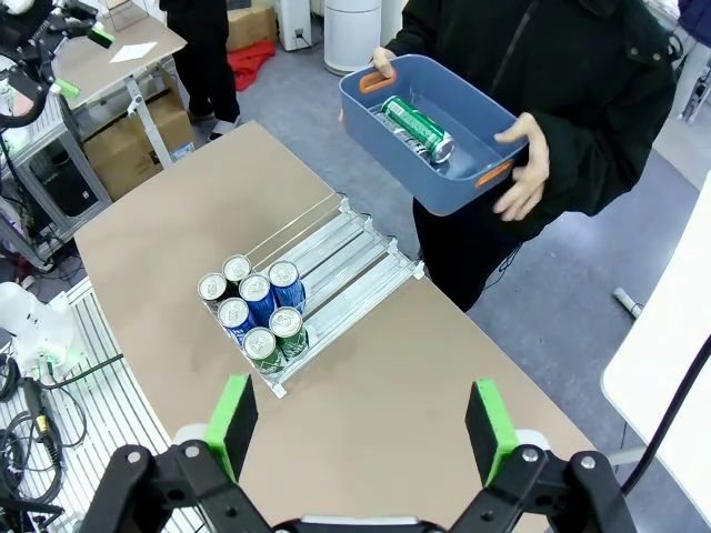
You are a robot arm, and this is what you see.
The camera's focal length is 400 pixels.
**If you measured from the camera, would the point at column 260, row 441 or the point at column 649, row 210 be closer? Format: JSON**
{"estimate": "point at column 260, row 441"}

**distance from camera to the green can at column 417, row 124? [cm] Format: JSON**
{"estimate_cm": 60.9}

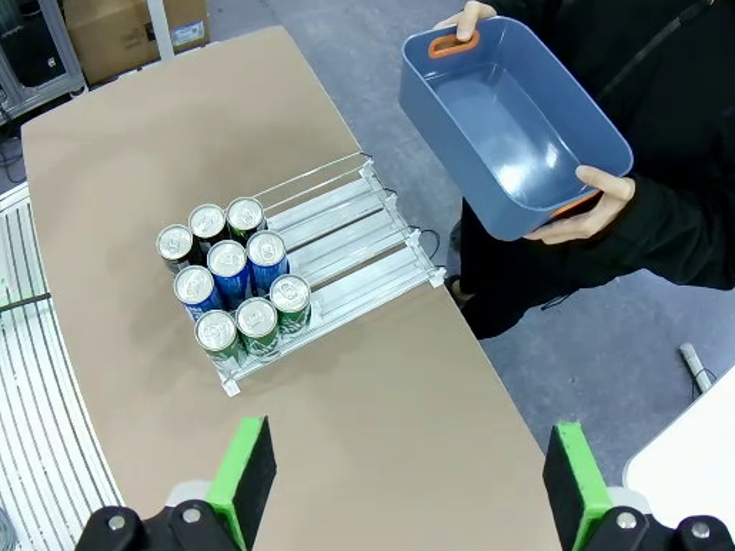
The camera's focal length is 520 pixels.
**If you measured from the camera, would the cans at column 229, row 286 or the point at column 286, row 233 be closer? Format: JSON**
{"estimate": "cans at column 229, row 286"}

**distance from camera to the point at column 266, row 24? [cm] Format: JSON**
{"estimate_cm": 215.6}

